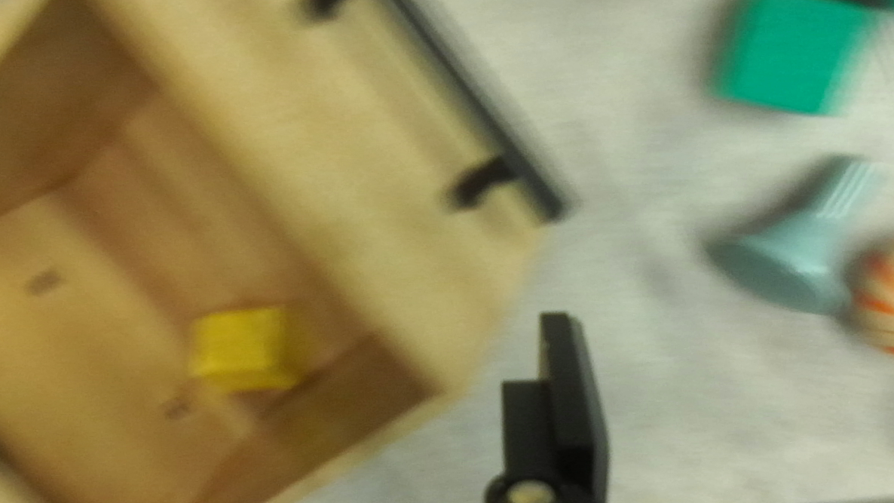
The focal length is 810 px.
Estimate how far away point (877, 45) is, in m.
0.29
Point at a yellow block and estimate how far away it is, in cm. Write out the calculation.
Position in the image: (243, 350)
Endpoints: (190, 352), (308, 347)
Apparent span = sqrt((308 - 190)^2 + (352 - 347)^2) = 118 px
Physical span ≈ 5.3 cm
Distance from the camera = focal length * physical span / apparent span = 810 * 5.3 / 118 = 36.4 cm
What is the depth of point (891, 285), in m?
0.30
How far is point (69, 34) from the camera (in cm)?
22.4
